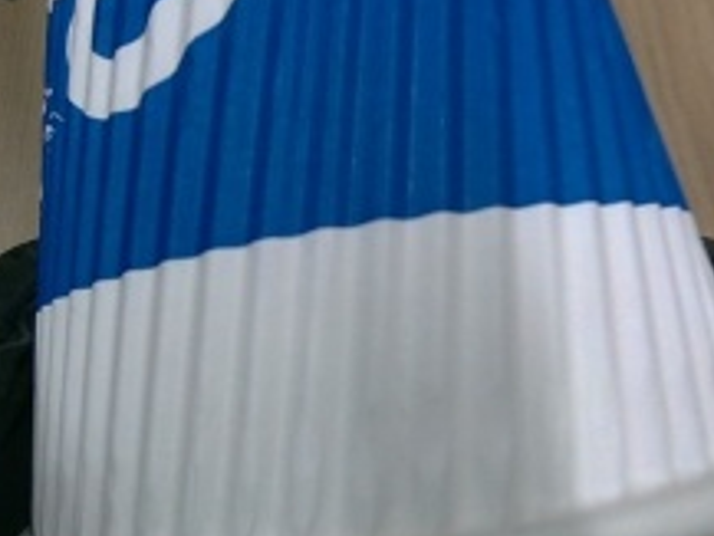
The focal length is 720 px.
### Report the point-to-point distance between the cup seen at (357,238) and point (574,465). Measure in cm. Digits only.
2

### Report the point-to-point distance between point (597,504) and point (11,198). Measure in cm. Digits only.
15

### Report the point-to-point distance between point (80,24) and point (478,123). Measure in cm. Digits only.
4

